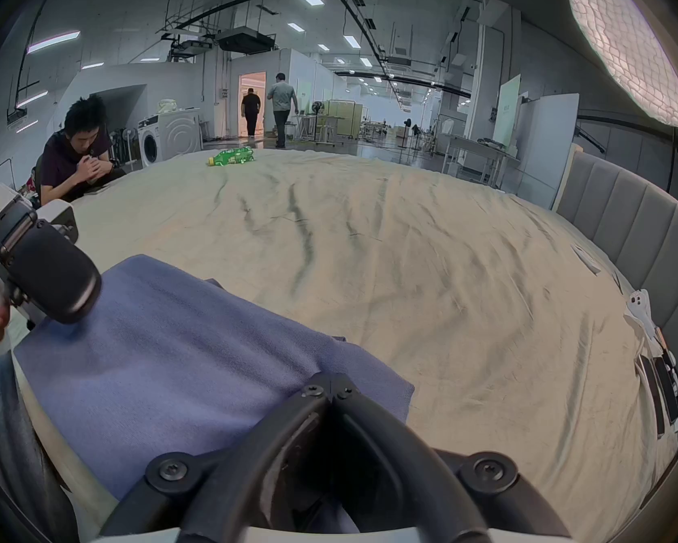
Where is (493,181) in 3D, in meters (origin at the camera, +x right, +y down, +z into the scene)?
(2.410, -1.402, 2.888)

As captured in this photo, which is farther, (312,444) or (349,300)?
(349,300)

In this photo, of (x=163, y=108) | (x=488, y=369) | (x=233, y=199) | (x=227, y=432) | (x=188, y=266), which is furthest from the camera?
(x=163, y=108)

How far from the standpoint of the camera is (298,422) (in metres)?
0.06

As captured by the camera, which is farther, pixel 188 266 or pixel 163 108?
pixel 163 108

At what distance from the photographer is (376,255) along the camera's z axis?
26.7cm

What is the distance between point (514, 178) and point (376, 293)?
4.00 meters

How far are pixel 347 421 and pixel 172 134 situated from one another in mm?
2881

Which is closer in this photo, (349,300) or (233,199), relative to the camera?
(349,300)

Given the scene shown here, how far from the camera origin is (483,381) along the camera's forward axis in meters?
0.14

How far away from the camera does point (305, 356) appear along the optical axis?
5.08 inches

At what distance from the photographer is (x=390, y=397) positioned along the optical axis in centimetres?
12.4

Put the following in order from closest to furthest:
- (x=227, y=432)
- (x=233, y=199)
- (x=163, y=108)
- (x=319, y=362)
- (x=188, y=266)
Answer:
(x=227, y=432)
(x=319, y=362)
(x=188, y=266)
(x=233, y=199)
(x=163, y=108)

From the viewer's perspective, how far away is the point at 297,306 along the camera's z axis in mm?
191

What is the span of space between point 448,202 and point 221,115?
7.90m

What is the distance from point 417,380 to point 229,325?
5.23 inches

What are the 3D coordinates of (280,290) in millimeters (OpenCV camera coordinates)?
(-53, 17, 204)

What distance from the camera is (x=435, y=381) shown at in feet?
0.47

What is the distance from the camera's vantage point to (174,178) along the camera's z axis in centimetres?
53.6

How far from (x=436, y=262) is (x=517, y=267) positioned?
0.519 feet

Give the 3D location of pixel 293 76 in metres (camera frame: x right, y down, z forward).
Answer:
(-1.265, -5.674, 5.046)

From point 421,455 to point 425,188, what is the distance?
24.97 inches

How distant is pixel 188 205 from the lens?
13.82 inches
